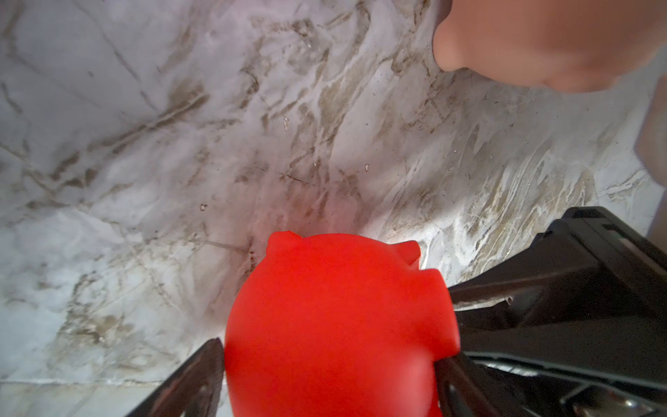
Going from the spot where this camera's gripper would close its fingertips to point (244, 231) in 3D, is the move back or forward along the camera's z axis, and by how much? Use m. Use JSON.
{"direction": "forward", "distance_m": 0.047}

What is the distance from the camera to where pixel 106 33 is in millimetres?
99

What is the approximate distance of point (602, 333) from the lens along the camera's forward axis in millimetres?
83

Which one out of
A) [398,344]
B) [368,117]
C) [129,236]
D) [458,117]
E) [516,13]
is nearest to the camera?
[398,344]

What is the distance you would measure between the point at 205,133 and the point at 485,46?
150 millimetres

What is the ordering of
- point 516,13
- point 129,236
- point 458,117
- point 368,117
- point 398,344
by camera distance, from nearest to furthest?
point 398,344 → point 516,13 → point 129,236 → point 368,117 → point 458,117

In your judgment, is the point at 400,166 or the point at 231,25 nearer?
the point at 231,25

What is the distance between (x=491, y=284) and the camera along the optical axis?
0.107 meters

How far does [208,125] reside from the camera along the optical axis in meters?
0.121

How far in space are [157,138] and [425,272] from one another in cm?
13.5

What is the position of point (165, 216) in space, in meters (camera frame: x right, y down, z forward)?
(-0.087, 0.000, 0.125)

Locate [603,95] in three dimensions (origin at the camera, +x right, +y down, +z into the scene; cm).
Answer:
(25.8, -10.7, 22.1)

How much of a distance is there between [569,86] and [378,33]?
0.321 feet

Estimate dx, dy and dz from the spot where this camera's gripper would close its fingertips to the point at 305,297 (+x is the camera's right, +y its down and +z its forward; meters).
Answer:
(-0.009, -0.023, -0.011)

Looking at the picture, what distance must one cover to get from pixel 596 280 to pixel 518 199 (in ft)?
0.469

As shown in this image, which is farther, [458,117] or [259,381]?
[458,117]

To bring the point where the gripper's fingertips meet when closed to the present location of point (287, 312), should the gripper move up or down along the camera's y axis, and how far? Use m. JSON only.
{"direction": "up", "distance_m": 0.019}

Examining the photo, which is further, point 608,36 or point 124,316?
point 124,316

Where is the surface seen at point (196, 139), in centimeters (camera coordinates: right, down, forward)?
(-6.8, -3.7, 12.0)

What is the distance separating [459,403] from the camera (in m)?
0.078

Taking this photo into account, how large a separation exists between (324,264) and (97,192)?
0.377 feet

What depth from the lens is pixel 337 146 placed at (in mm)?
147

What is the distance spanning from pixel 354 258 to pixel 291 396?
4.7 centimetres

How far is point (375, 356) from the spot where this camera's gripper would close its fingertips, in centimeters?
2.7

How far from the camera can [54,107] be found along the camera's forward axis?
100 millimetres

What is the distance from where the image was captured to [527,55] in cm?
10.8

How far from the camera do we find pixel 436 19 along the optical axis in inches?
5.76
